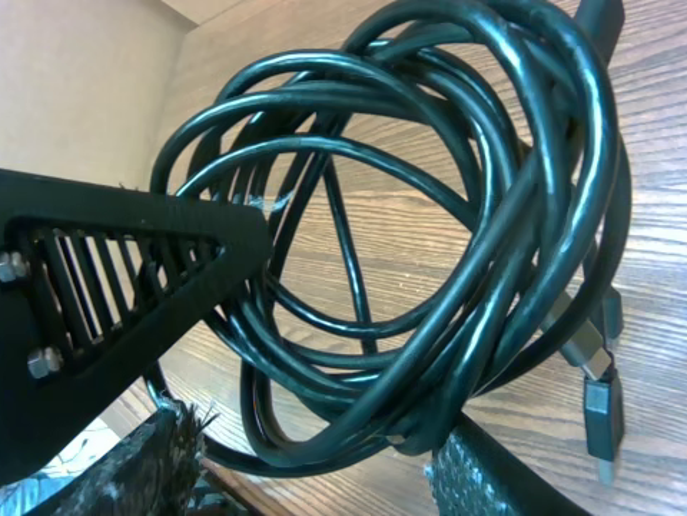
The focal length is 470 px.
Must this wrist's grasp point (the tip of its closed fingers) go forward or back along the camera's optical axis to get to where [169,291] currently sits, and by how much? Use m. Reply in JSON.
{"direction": "forward", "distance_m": 0.018}

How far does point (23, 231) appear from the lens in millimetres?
92

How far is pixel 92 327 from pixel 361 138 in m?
0.469

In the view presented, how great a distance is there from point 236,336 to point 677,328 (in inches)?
11.75

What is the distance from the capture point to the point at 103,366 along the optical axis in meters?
0.097

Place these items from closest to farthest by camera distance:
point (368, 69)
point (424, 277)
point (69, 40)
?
1. point (368, 69)
2. point (424, 277)
3. point (69, 40)

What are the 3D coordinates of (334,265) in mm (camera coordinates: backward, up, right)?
(-518, -9, -11)

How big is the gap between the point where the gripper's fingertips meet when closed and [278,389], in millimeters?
457

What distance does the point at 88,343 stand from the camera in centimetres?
9.7

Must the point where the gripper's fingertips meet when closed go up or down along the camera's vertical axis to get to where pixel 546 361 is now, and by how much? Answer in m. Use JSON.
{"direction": "down", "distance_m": 0.042}

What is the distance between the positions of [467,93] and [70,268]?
0.312 ft

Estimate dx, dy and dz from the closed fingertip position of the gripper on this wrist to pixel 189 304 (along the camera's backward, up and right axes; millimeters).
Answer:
(-19, 23, -33)

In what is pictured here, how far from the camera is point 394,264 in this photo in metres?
0.463

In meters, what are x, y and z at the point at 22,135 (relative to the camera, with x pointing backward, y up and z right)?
(-0.811, 0.223, -0.586)

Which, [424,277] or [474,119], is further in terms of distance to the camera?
[424,277]

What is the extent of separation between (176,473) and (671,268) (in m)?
0.340

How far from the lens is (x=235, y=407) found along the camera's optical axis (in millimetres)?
576

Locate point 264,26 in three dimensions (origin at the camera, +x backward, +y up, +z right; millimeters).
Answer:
(-761, 384, -132)

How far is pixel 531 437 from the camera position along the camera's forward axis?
34.4 centimetres

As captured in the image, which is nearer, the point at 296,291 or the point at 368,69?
the point at 368,69

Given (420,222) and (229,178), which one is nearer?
(229,178)

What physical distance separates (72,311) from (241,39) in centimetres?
82.3

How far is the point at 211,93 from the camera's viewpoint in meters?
0.835

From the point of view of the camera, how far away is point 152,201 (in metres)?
0.110

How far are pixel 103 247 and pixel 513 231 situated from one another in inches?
3.49

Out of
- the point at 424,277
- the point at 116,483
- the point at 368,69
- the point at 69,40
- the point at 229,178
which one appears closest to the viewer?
the point at 116,483

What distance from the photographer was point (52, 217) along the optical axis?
0.094 metres
